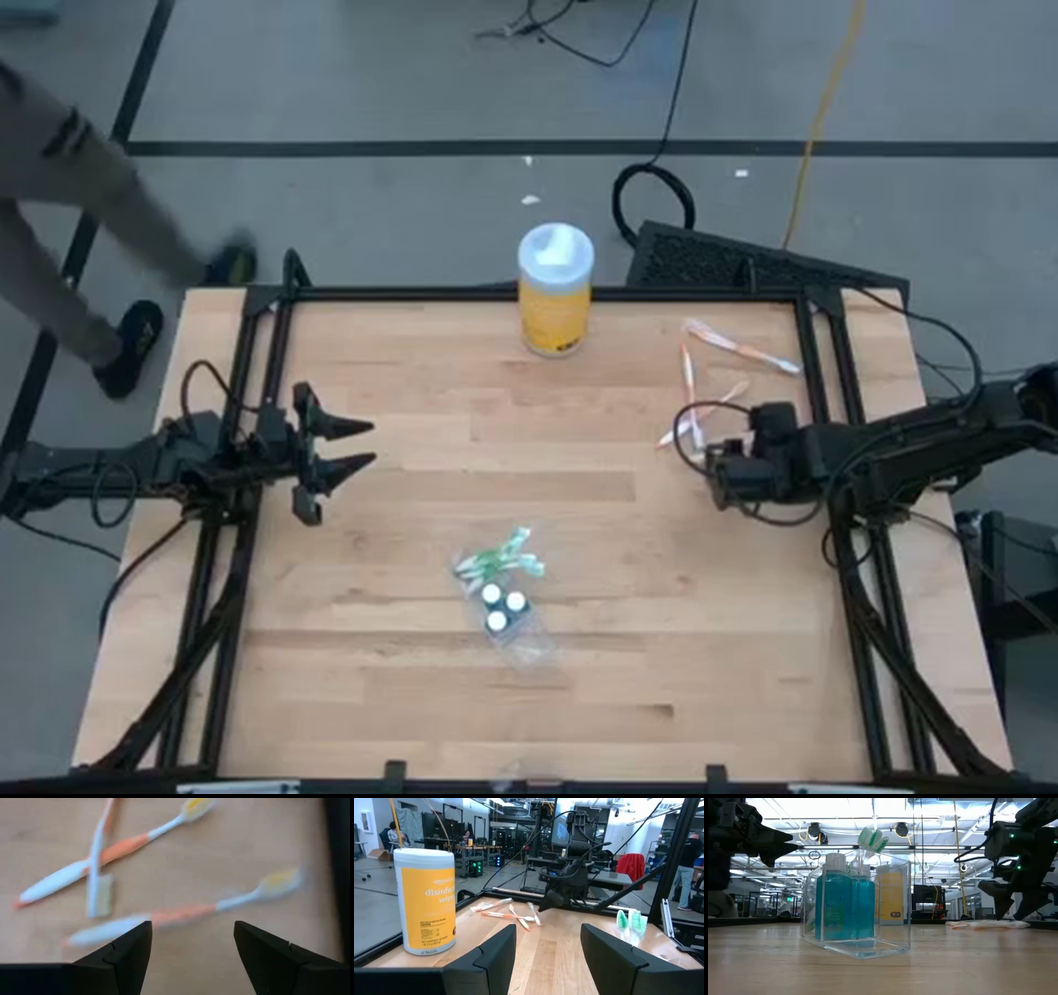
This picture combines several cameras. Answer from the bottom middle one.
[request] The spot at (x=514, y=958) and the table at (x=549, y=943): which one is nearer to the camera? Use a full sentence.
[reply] Between the spot at (x=514, y=958) and the table at (x=549, y=943), the lens is nearest to the spot at (x=514, y=958).
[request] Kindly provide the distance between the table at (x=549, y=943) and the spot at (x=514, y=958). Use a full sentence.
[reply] The table at (x=549, y=943) and the spot at (x=514, y=958) sit about 400 mm from each other.
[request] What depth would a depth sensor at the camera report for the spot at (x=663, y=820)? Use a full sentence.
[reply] Looking through the camera, the spot at (x=663, y=820) is about 4910 mm away.
